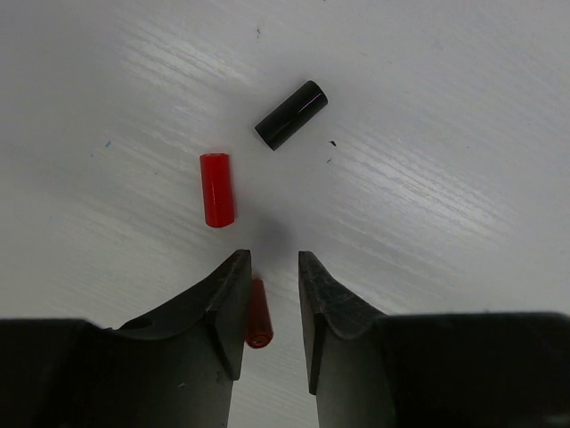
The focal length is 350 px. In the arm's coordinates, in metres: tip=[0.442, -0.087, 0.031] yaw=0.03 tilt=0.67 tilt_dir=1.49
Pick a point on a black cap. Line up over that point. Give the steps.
Black cap: pixel (307, 102)
Going straight down, the gripper lands at: (272, 248)
Error right in the image ≈ 0.014 m
Error up in the image ≈ 0.063 m
Image right, in the arm's axes = (cos(yaw), sin(yaw)) = (cos(0.03), sin(0.03)) = (1.000, 0.030)
Image up, in the arm's axes = (-sin(yaw), cos(yaw)) = (-0.030, 1.000)
Move = error right × image right + error up × image up = 0.014 × (1.000, 0.030) + 0.063 × (-0.030, 1.000) = (0.012, 0.063) m
Goal = tip + move = (0.442, -0.087) + (0.012, 0.063) = (0.454, -0.024) m
Distance to move = √(0.012² + 0.063²) = 0.064 m
Already lined up (within 0.02 m)? 0.064 ≥ 0.02, so no
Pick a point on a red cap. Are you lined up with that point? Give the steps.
Red cap: pixel (215, 164)
Going straight down, the gripper lands at: (272, 248)
Error right in the image ≈ -0.024 m
Error up in the image ≈ 0.039 m
Image right, in the arm's axes = (cos(yaw), sin(yaw)) = (cos(0.03), sin(0.03)) = (1.000, 0.030)
Image up, in the arm's axes = (-sin(yaw), cos(yaw)) = (-0.030, 1.000)
Move = error right × image right + error up × image up = -0.024 × (1.000, 0.030) + 0.039 × (-0.030, 1.000) = (-0.025, 0.038) m
Goal = tip + move = (0.442, -0.087) + (-0.025, 0.038) = (0.417, -0.049) m
Distance to move = √((-0.025)² + 0.038²) = 0.045 m
Lined up (within 0.02 m)? 0.045 ≥ 0.02, so no
